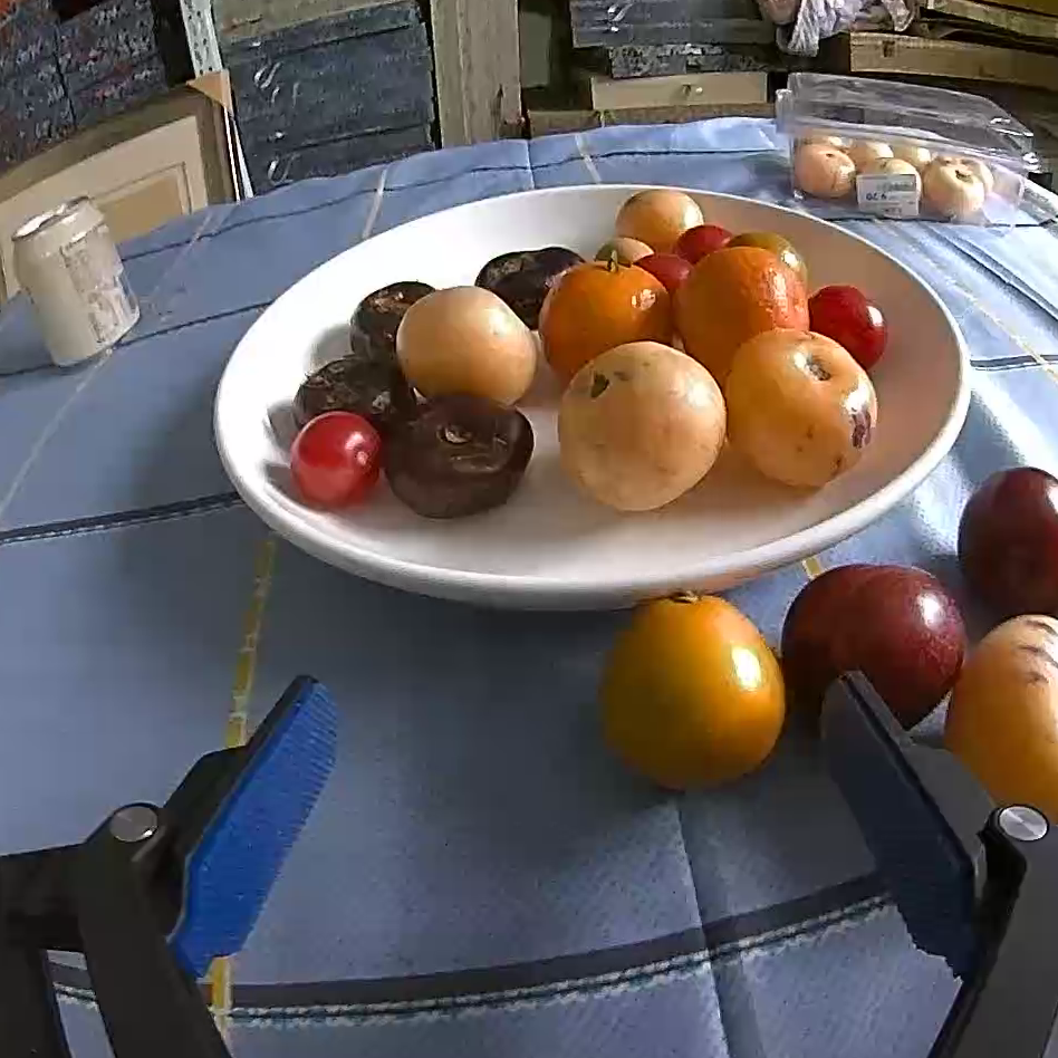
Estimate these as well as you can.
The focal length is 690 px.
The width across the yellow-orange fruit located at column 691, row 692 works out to 0.036 m.
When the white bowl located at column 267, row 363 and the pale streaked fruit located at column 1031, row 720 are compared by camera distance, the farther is the white bowl.
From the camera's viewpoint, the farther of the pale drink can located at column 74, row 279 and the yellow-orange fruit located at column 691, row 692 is the pale drink can.
